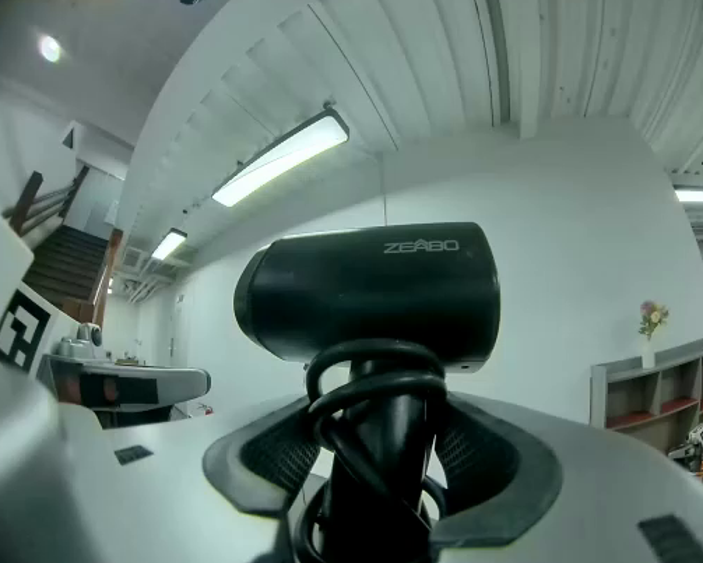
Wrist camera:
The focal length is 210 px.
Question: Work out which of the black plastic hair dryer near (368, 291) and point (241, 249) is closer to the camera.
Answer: The black plastic hair dryer near (368, 291).

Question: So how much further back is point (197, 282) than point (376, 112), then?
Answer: Around 67.4 inches.

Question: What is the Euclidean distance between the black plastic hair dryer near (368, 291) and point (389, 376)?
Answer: Around 1.5 inches.

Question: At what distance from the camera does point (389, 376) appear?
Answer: Around 3.1 inches.

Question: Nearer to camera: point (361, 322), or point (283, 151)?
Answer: Point (361, 322).

